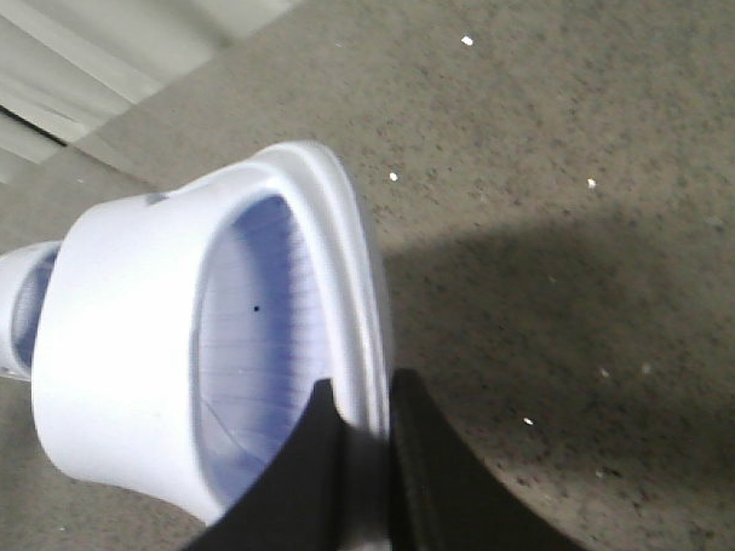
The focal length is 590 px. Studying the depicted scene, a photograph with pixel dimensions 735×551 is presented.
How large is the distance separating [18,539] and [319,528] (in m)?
0.564

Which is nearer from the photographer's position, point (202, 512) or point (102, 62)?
point (202, 512)

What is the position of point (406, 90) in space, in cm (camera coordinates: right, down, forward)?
(2.6, -12.5, 39.8)

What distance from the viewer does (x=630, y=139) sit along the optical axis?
27.0 cm

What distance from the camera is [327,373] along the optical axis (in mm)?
129

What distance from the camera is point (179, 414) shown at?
116mm

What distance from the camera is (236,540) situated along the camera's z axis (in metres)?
0.065

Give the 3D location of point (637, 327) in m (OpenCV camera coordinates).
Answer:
(0.105, 0.020, 0.233)

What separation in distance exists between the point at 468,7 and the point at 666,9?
138 millimetres

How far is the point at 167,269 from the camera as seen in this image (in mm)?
123

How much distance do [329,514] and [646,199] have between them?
8.94 inches

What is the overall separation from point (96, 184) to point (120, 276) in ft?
2.261

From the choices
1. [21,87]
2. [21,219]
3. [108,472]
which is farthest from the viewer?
[21,219]

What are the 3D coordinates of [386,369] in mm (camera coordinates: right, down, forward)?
(3, 16, 101)

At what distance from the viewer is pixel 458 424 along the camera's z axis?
27.0 centimetres

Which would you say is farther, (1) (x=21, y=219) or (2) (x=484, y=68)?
(1) (x=21, y=219)

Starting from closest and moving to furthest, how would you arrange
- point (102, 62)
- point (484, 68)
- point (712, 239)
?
point (712, 239) → point (484, 68) → point (102, 62)

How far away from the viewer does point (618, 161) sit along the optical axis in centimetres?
26.9

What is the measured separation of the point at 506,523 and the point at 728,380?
176mm

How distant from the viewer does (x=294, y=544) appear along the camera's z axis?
64 mm

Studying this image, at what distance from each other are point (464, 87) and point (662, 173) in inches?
5.70

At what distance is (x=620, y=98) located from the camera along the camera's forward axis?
0.924 feet

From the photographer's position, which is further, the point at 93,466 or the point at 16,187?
the point at 16,187
